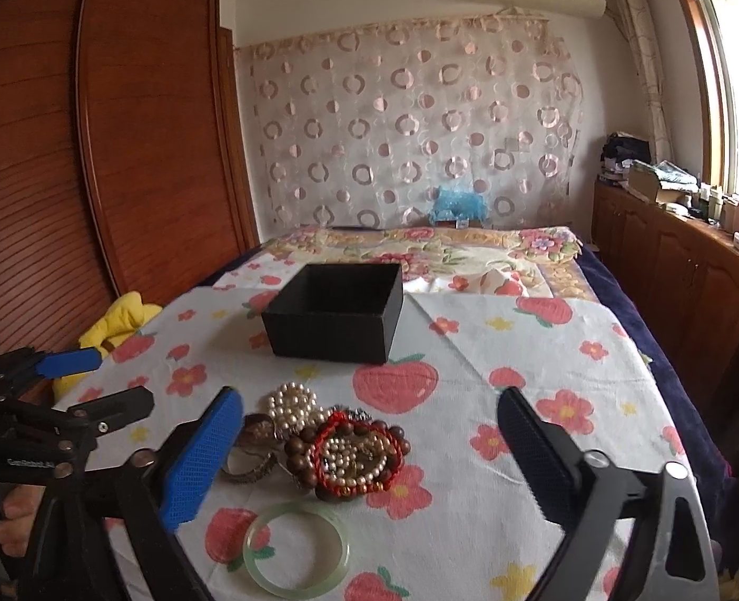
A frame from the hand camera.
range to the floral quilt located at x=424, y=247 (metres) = 1.35
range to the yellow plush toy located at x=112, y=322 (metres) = 0.55
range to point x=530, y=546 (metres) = 0.14
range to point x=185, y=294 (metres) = 0.52
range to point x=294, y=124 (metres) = 2.00
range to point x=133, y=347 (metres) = 0.38
